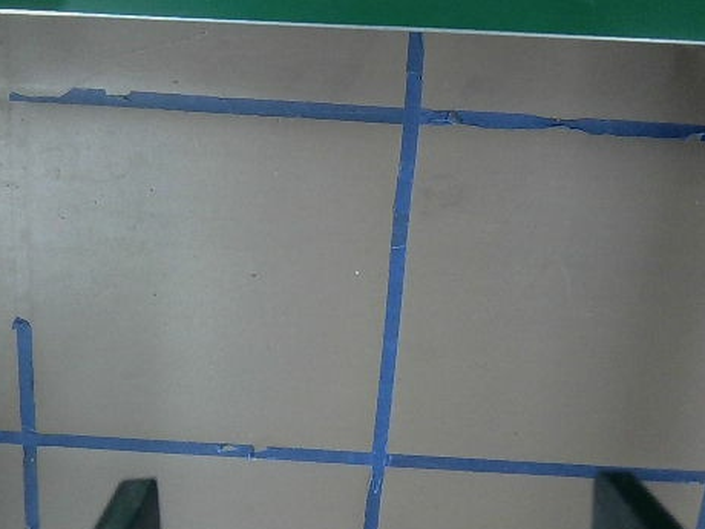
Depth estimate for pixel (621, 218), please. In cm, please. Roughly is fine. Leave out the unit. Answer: 47
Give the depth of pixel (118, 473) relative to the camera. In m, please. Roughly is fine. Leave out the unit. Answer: 0.50
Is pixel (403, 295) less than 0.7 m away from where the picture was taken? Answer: Yes.
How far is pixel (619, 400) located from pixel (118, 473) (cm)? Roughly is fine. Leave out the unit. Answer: 35
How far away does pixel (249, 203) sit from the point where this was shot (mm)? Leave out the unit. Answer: 453
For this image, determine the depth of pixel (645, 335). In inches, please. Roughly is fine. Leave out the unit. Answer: 19
